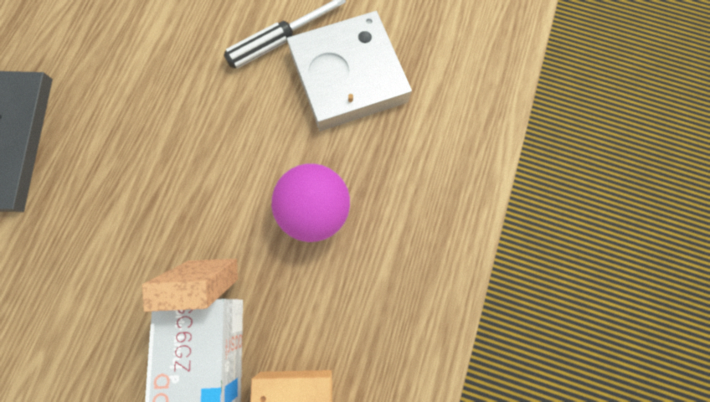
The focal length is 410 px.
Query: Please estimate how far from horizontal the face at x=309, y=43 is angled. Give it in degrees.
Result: 0
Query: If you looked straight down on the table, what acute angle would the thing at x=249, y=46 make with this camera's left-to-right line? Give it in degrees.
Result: 33
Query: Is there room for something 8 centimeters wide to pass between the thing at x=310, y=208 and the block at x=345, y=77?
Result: nope
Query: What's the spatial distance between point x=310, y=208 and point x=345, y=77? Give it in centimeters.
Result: 15
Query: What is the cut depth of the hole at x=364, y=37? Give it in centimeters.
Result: 2
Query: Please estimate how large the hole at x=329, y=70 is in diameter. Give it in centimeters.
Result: 4
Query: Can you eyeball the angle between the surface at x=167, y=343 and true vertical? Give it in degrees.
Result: 90
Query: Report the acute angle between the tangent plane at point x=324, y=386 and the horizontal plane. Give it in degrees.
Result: 0
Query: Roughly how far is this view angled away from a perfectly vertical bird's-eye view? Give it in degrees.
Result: 14
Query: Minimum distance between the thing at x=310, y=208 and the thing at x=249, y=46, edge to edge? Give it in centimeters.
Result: 13
